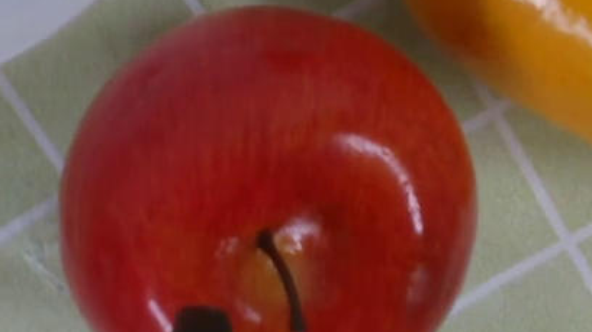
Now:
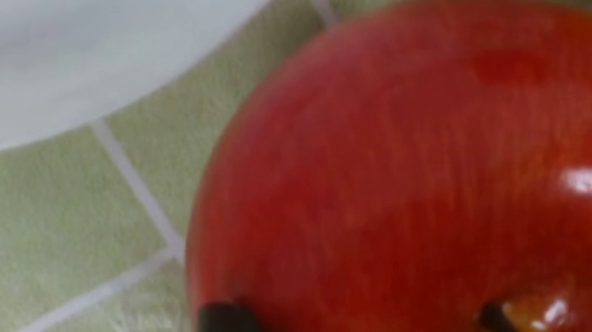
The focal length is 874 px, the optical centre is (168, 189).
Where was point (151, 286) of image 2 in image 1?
[54, 221]
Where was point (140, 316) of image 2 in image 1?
[45, 245]
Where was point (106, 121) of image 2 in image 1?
[9, 80]
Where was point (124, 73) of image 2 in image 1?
[15, 32]
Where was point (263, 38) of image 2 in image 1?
[134, 10]
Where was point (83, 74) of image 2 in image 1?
out of view
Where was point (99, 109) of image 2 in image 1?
out of view
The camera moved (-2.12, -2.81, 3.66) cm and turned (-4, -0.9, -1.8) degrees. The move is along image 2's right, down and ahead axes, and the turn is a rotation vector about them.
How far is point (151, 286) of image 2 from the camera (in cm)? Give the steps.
Same point in image 1: (54, 221)
Lens distortion: small
Without the rotation = (54, 221) rotated by (4, 0.9, 1.8) degrees = (68, 157)
Disparity in y = 157 − 286 = -129 px
Pixels from centre = 157 − 189 = -32 px
Depth = (focal length × move down − pixels from centre × move ahead) / disparity = (874 × (-2.81) − (-32) × 3.66) / (-129) = (-2455.94 − (-117.12)) / (-129) = -2338.82 / (-129) = 18.1 cm
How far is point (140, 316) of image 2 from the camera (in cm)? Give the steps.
Same point in image 1: (45, 245)
Lens distortion: small
Without the rotation = (45, 245) rotated by (4, 0.9, 1.8) degrees = (58, 180)
Disparity in y = 180 − 316 = -136 px
Pixels from centre = 180 − 189 = -9 px
Depth = (focal length × move down − pixels from centre × move ahead) / disparity = (874 × (-2.81) − (-9) × 3.66) / (-136) = (-2455.94 − (-32.94)) / (-136) = -2423 / (-136) = 17.8 cm
